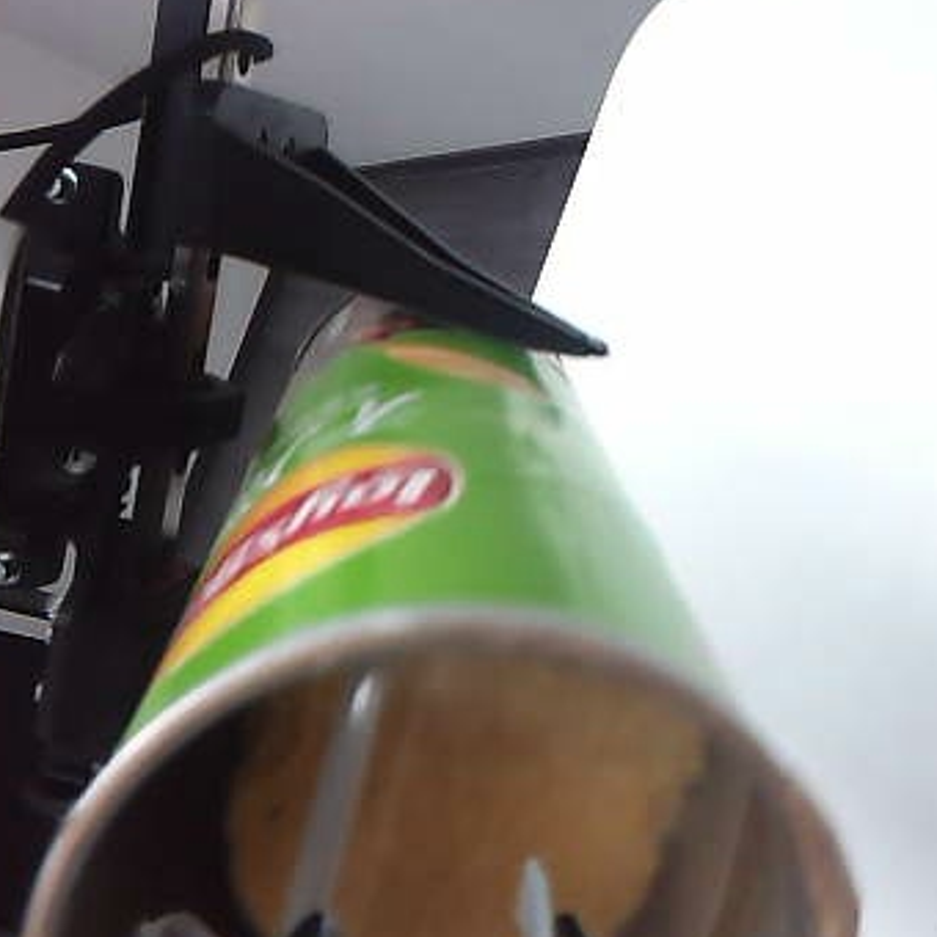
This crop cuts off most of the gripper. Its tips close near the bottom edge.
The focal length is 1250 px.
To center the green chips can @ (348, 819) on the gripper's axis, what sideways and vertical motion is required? 0.013 m to the left / 0.022 m down
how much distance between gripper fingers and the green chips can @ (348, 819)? About 0.040 m
